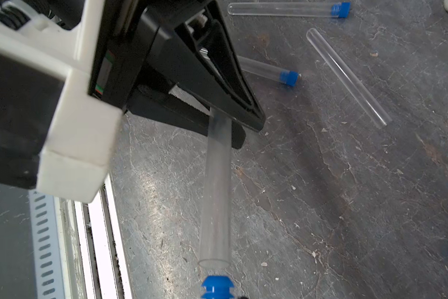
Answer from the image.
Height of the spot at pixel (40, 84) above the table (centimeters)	23.6
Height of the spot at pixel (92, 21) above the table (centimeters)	22.8
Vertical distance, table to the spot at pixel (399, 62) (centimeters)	0.0
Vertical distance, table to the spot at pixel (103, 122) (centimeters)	22.3
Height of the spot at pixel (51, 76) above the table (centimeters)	23.4
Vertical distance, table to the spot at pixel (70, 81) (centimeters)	23.3
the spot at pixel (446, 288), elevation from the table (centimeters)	0.0
